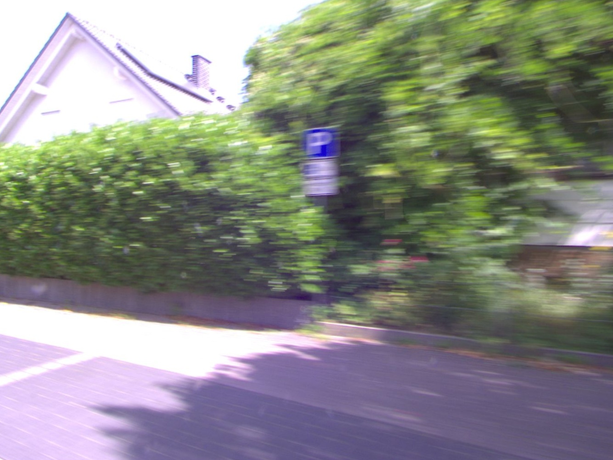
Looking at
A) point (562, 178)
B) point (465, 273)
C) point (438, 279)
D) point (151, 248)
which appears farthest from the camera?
point (562, 178)

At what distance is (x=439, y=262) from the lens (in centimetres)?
638

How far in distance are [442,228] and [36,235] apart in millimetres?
7028

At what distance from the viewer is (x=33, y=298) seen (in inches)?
345

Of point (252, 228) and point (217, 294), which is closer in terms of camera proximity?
point (252, 228)

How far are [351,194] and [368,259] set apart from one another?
946mm

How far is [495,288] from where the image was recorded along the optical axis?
5858 millimetres

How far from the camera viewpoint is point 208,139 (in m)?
6.39

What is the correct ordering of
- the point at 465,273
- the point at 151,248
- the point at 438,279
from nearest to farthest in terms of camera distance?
1. the point at 438,279
2. the point at 465,273
3. the point at 151,248

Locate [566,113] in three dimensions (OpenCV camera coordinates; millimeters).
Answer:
(3886, -1685, 7160)

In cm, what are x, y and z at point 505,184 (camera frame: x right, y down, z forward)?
(320, -71, 763)

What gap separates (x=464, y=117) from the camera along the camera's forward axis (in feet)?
19.8

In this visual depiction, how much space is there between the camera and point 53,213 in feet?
25.1

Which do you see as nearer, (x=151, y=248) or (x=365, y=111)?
(x=365, y=111)

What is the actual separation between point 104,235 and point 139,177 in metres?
1.20

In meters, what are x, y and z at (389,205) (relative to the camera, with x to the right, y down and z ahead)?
(1.15, -0.34, 6.48)

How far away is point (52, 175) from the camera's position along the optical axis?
296 inches

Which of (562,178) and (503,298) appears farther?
(562,178)

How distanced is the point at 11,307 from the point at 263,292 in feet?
16.6

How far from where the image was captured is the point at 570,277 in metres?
7.34

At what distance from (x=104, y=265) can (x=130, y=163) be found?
1901 millimetres

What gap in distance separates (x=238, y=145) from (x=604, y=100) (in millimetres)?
5334

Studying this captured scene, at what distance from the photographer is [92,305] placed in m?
8.15
